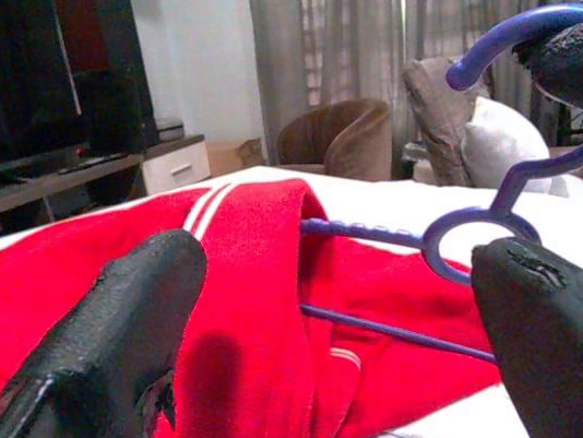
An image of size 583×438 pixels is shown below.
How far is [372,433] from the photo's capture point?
22.2 cm

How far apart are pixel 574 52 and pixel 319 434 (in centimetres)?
18.4

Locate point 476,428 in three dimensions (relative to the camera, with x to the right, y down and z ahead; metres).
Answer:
(0.089, 0.102, 0.212)

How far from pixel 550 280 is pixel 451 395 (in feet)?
0.569

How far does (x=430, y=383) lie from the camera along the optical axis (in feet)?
0.752

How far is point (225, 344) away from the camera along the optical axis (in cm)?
14.7

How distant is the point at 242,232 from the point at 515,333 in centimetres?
11.2

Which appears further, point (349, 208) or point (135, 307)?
point (349, 208)

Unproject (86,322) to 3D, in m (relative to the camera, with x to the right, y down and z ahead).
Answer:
(-0.030, 0.015, 0.065)

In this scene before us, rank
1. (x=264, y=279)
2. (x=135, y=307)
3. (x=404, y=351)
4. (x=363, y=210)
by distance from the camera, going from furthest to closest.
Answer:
1. (x=363, y=210)
2. (x=404, y=351)
3. (x=264, y=279)
4. (x=135, y=307)

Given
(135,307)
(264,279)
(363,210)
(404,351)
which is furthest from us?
(363,210)

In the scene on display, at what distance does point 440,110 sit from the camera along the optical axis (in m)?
0.962

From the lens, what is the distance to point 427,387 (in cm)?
22.8

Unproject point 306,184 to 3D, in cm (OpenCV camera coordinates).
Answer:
(0.7, -1.6, 20.3)

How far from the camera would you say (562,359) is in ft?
0.223

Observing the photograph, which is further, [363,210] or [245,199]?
[363,210]

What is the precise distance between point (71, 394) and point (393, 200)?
536 mm

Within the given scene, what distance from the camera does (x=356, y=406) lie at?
23.2 centimetres

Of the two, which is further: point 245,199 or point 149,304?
point 245,199

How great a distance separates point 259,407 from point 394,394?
0.373ft

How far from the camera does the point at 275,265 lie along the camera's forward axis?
162 millimetres

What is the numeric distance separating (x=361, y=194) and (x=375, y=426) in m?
0.406

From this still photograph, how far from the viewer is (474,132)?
924 mm
